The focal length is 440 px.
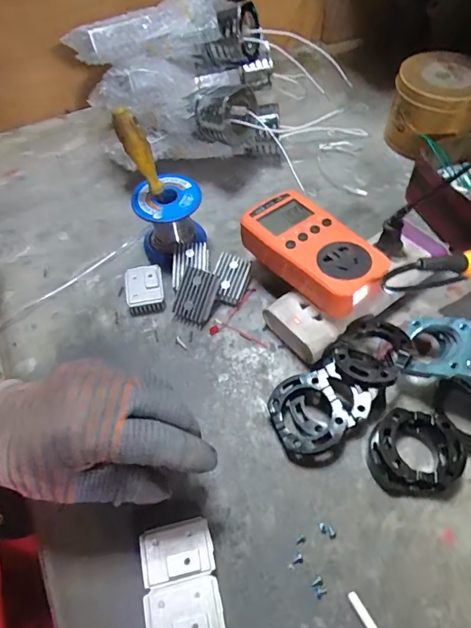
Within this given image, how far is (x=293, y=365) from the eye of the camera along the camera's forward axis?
364 mm

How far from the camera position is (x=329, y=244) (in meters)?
0.36

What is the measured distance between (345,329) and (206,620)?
0.22 metres

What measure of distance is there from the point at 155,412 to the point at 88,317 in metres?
0.19

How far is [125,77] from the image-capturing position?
41.9cm

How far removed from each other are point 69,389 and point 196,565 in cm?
13.7

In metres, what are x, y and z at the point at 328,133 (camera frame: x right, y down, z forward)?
(0.112, -0.219, 0.528)

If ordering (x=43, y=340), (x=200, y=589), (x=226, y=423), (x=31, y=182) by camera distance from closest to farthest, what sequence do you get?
1. (x=200, y=589)
2. (x=226, y=423)
3. (x=43, y=340)
4. (x=31, y=182)

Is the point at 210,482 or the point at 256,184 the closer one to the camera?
the point at 210,482

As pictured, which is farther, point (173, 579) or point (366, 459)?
point (366, 459)

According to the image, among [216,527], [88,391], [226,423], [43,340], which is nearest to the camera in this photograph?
[88,391]

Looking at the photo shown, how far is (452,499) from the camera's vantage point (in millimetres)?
303

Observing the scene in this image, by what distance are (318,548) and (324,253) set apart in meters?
0.21

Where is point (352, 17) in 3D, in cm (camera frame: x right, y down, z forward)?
(18.9, -47.8, 70.1)

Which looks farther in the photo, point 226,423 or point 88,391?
point 226,423

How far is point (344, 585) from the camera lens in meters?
0.28

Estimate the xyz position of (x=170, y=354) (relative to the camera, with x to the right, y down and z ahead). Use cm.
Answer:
(-5.6, 3.5, 37.7)

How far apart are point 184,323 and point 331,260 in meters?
0.14

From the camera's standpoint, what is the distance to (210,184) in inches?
19.73

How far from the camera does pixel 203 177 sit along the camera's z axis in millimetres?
503

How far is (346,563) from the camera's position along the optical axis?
282mm

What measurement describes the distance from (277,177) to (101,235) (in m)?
0.21

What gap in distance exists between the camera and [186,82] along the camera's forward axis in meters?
0.44
